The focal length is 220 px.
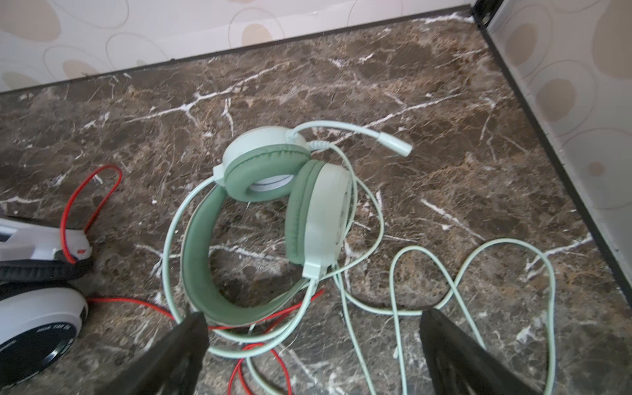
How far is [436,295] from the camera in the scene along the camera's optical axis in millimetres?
249

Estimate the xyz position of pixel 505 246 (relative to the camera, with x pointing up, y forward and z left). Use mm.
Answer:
(-57, 260, -222)

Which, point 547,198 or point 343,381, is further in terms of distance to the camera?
point 547,198

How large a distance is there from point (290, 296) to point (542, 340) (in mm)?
264

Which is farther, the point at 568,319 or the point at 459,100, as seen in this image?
the point at 459,100

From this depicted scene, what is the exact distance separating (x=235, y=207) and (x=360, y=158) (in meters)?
0.182

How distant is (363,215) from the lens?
0.931ft

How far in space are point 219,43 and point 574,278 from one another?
0.602m

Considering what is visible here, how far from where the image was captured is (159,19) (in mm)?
365

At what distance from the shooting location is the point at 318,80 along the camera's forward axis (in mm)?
355

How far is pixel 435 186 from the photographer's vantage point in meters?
0.288

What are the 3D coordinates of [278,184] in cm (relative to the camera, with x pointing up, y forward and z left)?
(1.1, 25.8, 4.3)

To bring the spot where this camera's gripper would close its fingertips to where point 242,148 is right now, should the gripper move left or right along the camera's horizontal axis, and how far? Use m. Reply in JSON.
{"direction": "left", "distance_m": 0.070}

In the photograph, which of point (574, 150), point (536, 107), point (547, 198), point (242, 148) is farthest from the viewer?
point (536, 107)

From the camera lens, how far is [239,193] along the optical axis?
9.59 inches

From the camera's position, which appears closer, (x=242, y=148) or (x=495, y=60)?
(x=242, y=148)

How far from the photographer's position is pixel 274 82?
14.18 inches

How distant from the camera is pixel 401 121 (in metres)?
0.322

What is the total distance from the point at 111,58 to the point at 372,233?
21.21 inches

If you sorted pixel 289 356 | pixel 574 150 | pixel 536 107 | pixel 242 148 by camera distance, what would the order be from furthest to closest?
1. pixel 536 107
2. pixel 574 150
3. pixel 289 356
4. pixel 242 148

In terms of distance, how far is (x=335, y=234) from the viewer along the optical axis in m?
0.190

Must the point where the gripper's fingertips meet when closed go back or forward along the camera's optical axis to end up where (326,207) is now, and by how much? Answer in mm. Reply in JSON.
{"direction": "forward", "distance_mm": 93}

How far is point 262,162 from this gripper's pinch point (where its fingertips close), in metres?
0.149

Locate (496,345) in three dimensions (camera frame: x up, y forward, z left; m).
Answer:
(-0.147, 0.230, -0.188)

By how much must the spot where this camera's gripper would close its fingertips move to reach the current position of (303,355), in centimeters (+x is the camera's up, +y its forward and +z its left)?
(-11.2, 14.6, 1.2)

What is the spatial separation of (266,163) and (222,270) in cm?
14.8

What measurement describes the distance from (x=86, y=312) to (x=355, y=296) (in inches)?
12.14
